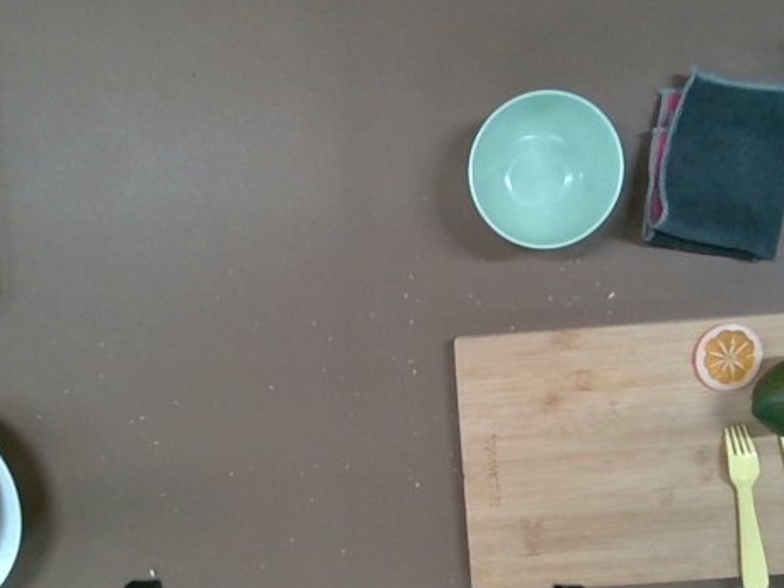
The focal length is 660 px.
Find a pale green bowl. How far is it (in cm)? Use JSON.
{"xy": [545, 170], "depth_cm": 54.6}
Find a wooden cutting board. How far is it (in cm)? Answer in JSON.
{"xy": [597, 485], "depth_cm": 58.6}
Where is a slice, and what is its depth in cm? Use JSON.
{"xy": [730, 350], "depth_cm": 55.9}
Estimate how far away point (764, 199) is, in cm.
53.9
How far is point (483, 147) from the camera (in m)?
0.52
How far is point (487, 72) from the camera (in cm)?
55.1
